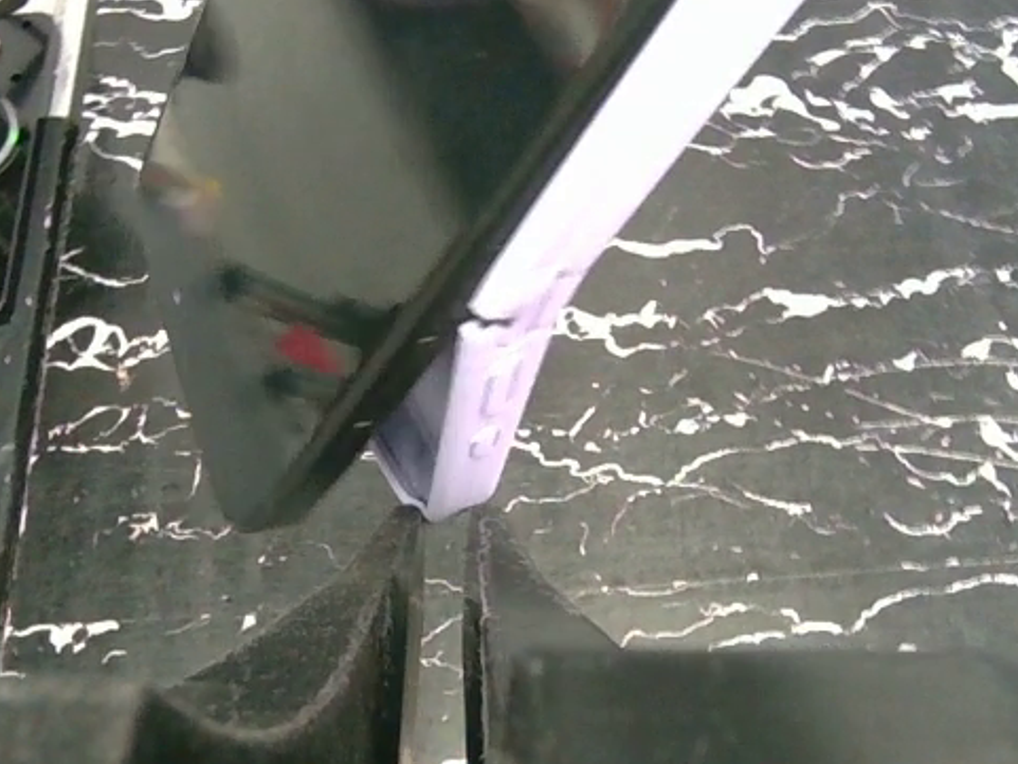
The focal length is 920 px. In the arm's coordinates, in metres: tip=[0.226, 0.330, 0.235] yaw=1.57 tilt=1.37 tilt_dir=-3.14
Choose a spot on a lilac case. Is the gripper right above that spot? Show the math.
Lilac case: pixel (716, 45)
Where the gripper would land: (442, 524)
Offset right in the image ≈ 0.026 m
Offset up in the image ≈ 0.003 m
Image right, in the arm's axes = (cos(yaw), sin(yaw)) = (cos(1.57), sin(1.57)) = (0.001, 1.000)
Image up, in the arm's axes = (-sin(yaw), cos(yaw)) = (-1.000, 0.001)
Move = offset right · image right + offset up · image up = 0.026 · (0.001, 1.000) + 0.003 · (-1.000, 0.001) = (-0.003, 0.026) m
Goal = tip + move = (0.226, 0.330) + (-0.003, 0.026) = (0.223, 0.356) m
Distance to move = √((-0.003)² + 0.026²) = 0.026 m
Lined up (within 0.02 m)? 0.026 ≥ 0.02, so no
